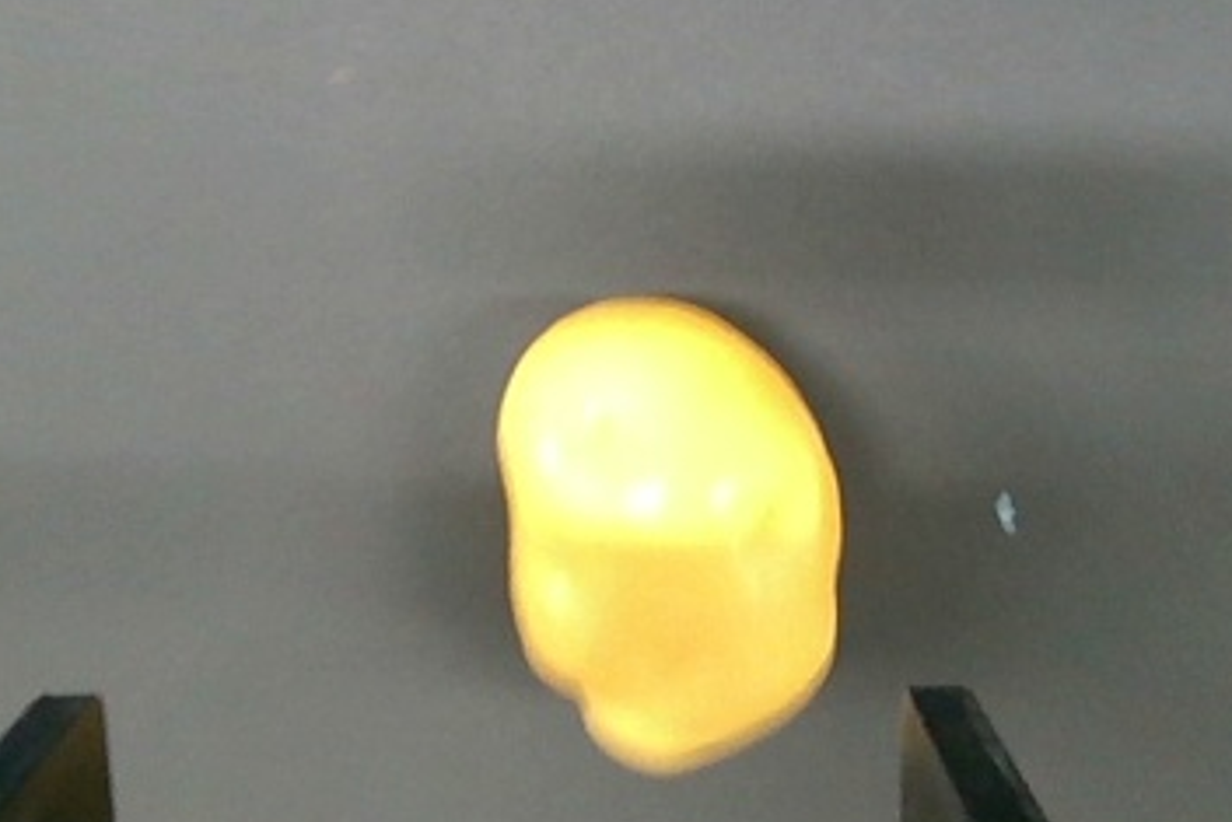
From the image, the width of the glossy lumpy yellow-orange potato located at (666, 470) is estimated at 6.3 cm.
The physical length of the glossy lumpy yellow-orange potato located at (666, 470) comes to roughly 9.3 cm.
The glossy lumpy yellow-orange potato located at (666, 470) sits 24.7 cm from the camera.
